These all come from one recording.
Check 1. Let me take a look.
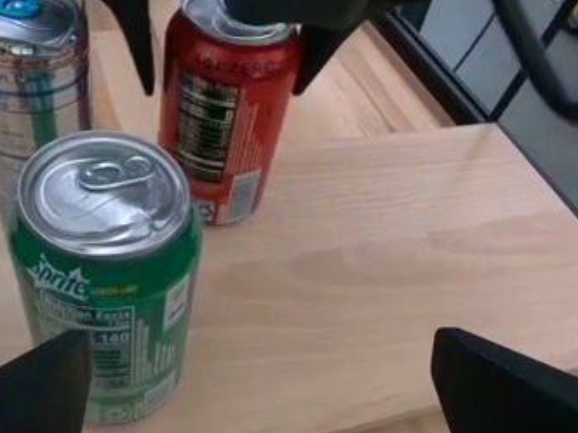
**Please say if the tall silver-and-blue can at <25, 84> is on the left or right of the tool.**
left

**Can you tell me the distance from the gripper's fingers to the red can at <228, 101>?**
approx. 17.5 centimeters

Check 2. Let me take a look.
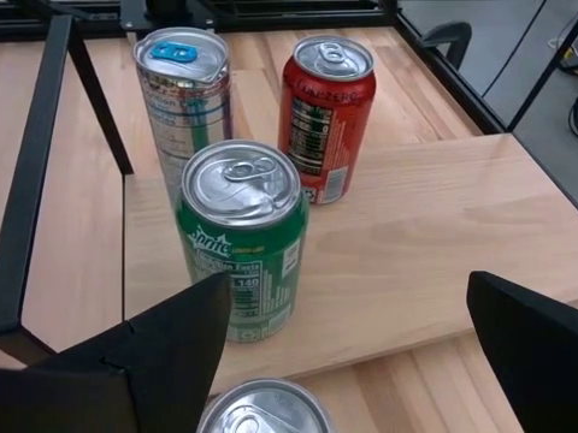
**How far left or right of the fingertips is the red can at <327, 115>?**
left by 0.5 centimeters

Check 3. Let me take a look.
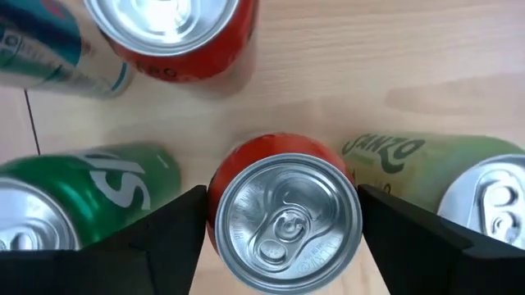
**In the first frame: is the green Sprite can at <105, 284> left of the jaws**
yes

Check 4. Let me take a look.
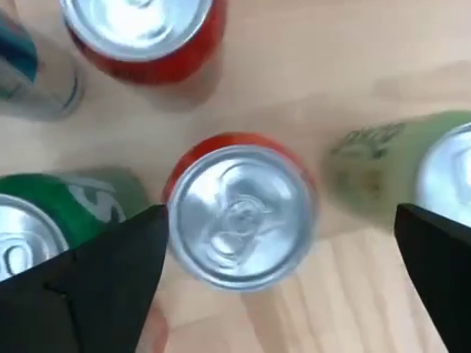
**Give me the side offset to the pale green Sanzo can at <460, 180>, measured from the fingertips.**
right by 6.8 centimeters

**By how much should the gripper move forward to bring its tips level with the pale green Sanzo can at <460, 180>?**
approx. 2.7 centimeters

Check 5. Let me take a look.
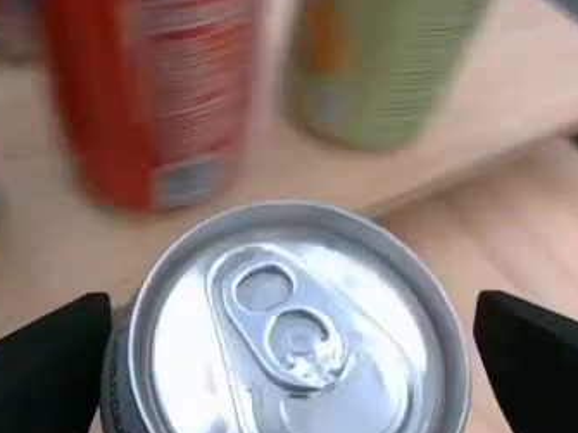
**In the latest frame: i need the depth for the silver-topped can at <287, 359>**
approx. 9.2 centimeters

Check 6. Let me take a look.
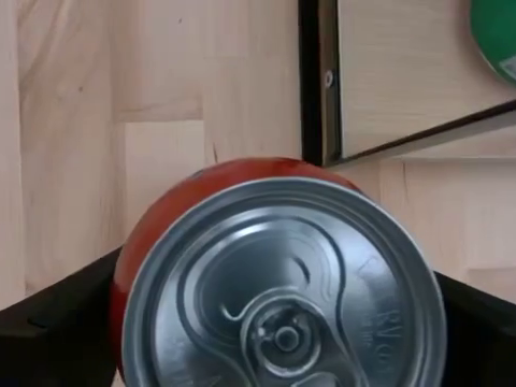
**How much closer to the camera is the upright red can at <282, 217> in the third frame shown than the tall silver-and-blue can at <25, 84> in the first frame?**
13.0 centimeters

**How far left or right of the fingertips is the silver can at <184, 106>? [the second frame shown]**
left by 8.6 centimeters

